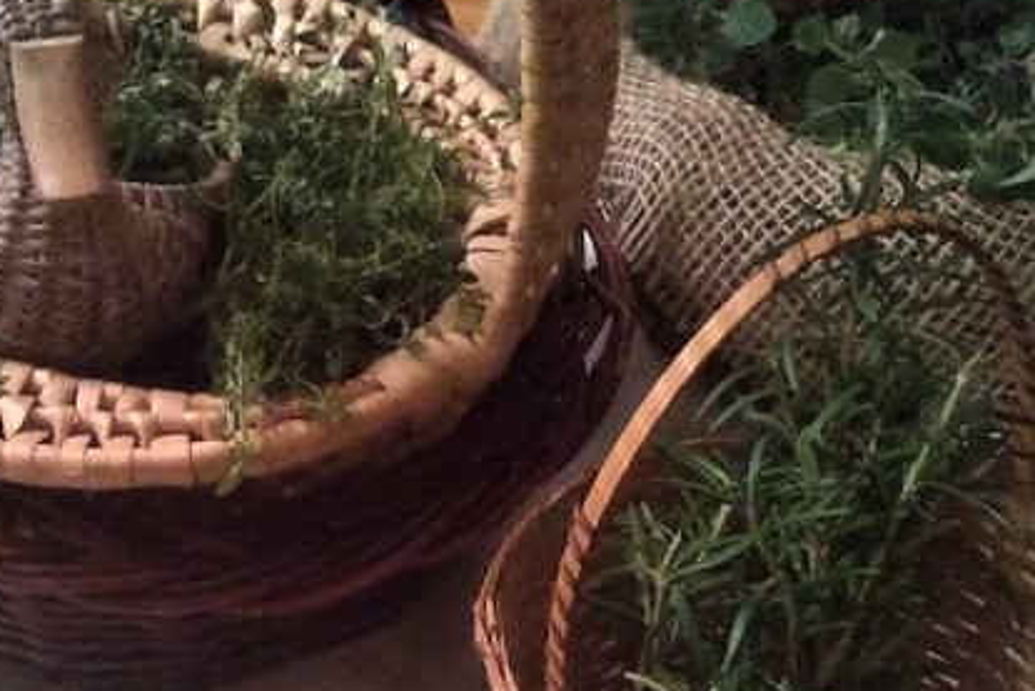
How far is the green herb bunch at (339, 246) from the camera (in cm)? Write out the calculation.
Endpoints: (325, 66), (325, 404)
Physical size ≈ 11.5 cm
Size in the image = 404 - 66 = 338 px
Focal length ≈ 1870 px
Distance = focal length * physical size / size in the image = 1870 * 11.5 / 338 = 63.6 cm
